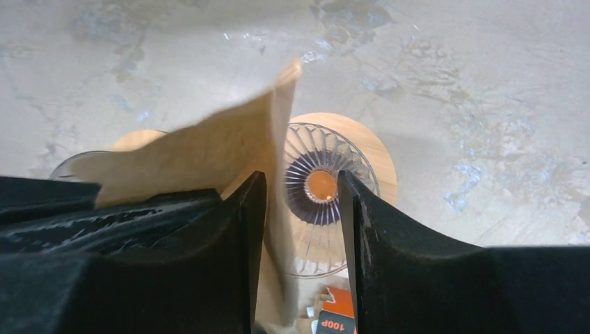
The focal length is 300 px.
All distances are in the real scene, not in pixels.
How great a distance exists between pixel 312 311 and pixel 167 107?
33.1 cm

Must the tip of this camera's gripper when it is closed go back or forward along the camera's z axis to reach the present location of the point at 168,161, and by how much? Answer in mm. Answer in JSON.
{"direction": "back", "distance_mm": 39}

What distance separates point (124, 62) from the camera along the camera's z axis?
0.422 m

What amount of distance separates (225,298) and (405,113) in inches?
13.21

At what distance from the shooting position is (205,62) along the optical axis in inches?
15.78

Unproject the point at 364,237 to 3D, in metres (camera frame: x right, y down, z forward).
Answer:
(0.019, 0.020, 0.090)

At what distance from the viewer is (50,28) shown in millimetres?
441

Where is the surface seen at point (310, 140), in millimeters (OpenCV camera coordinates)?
(8, -25, 245)

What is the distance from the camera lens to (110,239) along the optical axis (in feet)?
0.313

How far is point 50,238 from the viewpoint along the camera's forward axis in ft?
0.282

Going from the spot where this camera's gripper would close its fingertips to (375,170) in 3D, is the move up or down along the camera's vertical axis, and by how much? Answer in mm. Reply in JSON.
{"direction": "up", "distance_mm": 27}

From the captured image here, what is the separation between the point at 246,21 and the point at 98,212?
0.361m

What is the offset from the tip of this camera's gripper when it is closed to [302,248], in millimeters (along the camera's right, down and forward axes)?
(3, 35, 92)

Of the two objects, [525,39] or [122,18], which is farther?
[122,18]

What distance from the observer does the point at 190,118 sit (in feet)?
1.336

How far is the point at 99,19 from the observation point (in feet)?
1.399

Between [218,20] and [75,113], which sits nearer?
[218,20]

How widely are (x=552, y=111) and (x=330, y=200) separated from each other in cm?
28.5

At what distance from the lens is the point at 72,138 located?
44.1cm

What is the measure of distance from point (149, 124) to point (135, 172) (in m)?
0.362

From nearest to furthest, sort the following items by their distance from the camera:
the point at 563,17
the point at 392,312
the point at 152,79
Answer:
the point at 392,312
the point at 563,17
the point at 152,79

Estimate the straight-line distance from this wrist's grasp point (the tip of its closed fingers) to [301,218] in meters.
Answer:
0.099

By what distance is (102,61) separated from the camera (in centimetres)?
42.8

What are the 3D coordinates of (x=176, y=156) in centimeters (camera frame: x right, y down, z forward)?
(-4.6, -0.6, 11.2)

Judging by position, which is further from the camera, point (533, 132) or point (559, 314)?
point (533, 132)

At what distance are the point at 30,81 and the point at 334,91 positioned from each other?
1.494 feet

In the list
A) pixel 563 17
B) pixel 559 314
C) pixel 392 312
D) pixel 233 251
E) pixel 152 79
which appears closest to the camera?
pixel 559 314
